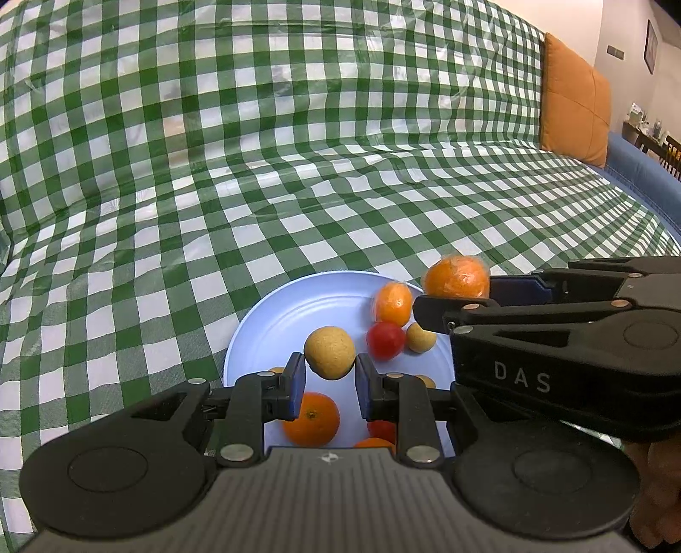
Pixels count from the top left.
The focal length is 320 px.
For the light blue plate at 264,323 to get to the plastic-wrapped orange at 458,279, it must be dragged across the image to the right.
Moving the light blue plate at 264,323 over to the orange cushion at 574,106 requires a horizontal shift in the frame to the right.
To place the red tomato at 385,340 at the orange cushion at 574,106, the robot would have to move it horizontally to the right in the image.
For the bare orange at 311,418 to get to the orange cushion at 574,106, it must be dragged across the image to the right.
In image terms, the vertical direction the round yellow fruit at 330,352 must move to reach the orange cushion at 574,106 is up.
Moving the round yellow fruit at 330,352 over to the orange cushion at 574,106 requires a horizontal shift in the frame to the right.
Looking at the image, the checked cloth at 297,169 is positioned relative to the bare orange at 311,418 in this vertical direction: up.
